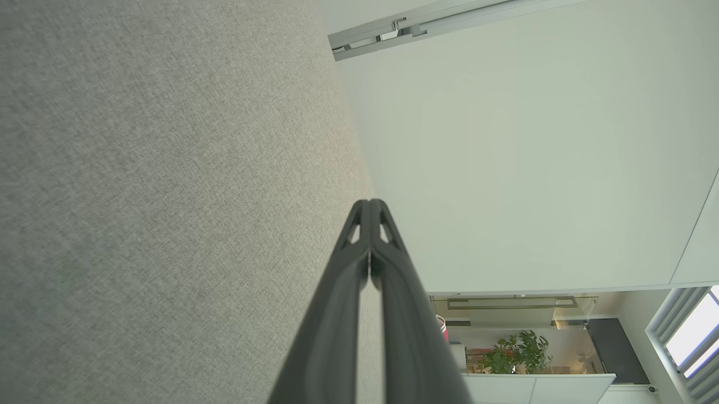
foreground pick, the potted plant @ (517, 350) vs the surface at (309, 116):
the surface at (309, 116)
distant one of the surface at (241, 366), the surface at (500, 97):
the surface at (500, 97)
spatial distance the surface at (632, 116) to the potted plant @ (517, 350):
3.796 meters
